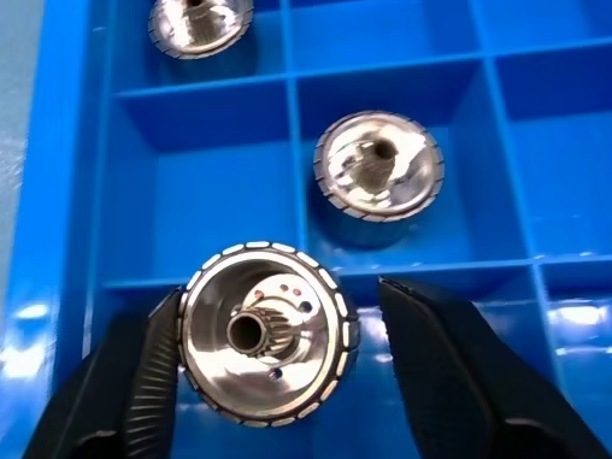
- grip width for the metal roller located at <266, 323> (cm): 3.8
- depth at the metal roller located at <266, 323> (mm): 100
